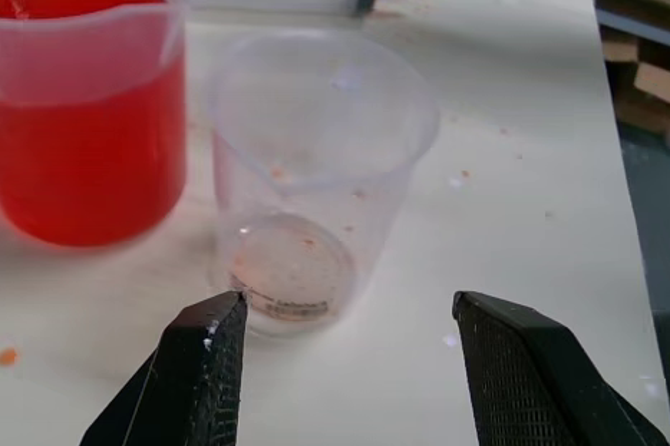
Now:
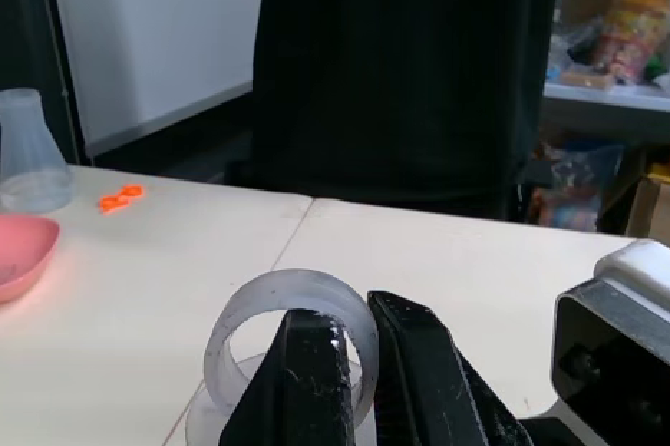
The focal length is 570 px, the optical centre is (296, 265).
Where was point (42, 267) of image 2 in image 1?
out of view
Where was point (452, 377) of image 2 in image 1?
on the gripper
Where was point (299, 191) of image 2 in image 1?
out of view
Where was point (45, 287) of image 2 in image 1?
out of view
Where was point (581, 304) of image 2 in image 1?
moved
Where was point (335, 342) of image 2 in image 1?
on the gripper
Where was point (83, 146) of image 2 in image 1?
out of view
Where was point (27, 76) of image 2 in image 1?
out of view
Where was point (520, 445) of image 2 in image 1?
on the gripper
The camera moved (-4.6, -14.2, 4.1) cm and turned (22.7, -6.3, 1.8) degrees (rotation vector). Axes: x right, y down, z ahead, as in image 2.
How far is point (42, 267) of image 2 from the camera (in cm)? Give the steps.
Same point in image 1: out of view, so can't triangulate
Depth by eye ≈ 52.8 cm
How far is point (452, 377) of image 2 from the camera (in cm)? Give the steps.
Same point in image 1: it moves with the camera, so can't triangulate
Depth by eye ≈ 7.3 cm
